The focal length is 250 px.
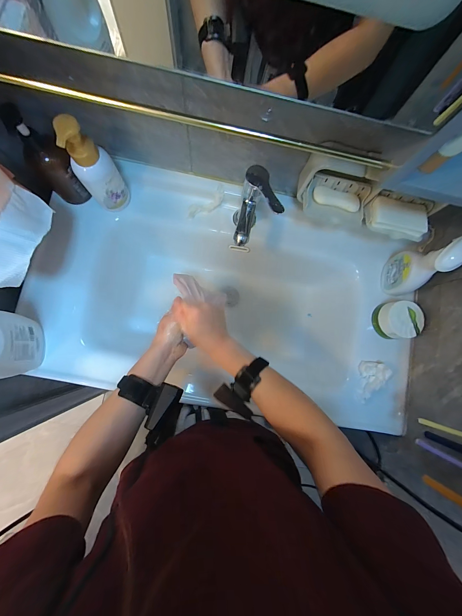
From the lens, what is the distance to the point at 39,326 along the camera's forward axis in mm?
517

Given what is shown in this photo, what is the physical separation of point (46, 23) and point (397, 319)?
0.880 metres

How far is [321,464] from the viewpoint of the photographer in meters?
0.313

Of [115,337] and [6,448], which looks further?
[6,448]

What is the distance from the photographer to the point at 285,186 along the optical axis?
22.10 inches

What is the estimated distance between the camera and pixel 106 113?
44.0 cm

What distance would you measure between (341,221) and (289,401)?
353 mm

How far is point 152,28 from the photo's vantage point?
537 millimetres

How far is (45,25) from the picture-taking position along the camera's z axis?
1.440ft

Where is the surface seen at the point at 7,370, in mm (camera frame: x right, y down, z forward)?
(-395, 111, 440)

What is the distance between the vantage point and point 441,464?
47.5cm

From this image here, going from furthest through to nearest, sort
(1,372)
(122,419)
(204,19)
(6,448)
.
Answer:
(6,448) → (204,19) → (1,372) → (122,419)

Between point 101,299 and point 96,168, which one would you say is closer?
point 96,168

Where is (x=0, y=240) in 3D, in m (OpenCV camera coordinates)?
(-0.372, -0.108, 0.402)

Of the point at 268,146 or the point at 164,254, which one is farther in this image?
the point at 164,254

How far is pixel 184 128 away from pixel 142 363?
1.376 feet

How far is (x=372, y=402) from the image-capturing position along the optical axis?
576mm

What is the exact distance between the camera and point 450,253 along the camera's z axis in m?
0.440

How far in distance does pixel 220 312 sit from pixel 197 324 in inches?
2.02

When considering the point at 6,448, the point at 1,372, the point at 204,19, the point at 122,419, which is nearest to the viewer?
the point at 122,419

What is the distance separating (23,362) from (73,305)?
147 mm

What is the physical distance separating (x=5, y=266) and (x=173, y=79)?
0.389 meters

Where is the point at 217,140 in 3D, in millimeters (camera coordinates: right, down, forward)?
(-24, -311, 463)
